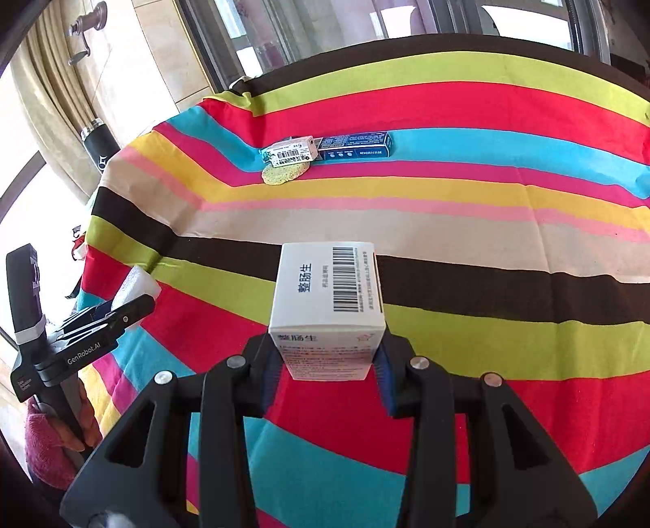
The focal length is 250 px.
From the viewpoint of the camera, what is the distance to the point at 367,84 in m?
0.296

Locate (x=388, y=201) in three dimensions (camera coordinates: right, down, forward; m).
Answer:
(0.063, -0.056, 0.256)

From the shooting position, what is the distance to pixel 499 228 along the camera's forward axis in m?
0.185

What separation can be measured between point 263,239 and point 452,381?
24.4 centimetres

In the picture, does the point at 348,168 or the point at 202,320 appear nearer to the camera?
the point at 202,320

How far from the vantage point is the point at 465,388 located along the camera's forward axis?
66mm

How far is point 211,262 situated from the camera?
0.277 meters

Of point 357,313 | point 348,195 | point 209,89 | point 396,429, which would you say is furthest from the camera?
point 209,89

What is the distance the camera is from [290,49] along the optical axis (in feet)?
1.205

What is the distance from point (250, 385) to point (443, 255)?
17.0cm

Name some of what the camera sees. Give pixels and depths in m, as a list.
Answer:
- white box (327,301): 0.093 m

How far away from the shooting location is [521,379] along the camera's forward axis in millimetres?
102

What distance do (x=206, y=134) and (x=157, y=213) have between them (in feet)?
0.531

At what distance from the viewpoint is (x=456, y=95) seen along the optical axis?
0.245 m

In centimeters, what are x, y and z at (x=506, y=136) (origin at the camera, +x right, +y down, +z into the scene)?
(23.2, -15.3, 24.0)

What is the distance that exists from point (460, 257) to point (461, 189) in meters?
0.099

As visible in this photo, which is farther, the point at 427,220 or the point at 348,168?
the point at 348,168

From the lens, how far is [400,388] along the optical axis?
0.231 ft
